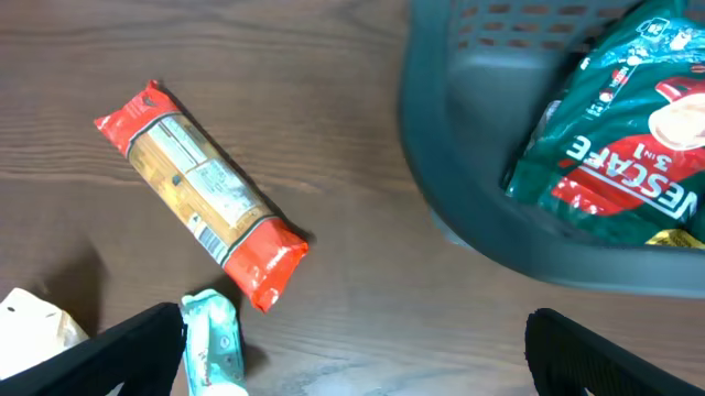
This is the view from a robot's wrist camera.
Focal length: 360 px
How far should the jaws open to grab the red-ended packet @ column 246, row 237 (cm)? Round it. 8 centimeters
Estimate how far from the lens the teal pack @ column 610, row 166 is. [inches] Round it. 13 inches
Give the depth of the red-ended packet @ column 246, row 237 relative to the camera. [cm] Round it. 37 centimeters
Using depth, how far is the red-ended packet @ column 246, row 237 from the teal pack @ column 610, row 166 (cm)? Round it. 36 centimeters
